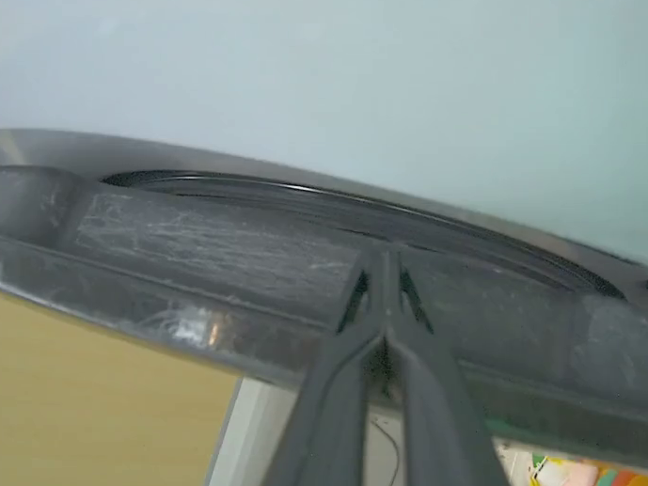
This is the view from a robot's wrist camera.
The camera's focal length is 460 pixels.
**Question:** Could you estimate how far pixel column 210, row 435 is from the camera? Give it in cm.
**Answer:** 121.5

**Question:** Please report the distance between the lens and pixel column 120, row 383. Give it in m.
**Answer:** 1.095

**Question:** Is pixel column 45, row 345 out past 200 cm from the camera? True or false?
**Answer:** false

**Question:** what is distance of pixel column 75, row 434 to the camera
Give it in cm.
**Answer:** 106.9

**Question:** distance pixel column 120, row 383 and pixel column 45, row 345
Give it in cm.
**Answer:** 17.5

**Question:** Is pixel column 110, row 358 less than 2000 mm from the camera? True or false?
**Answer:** true

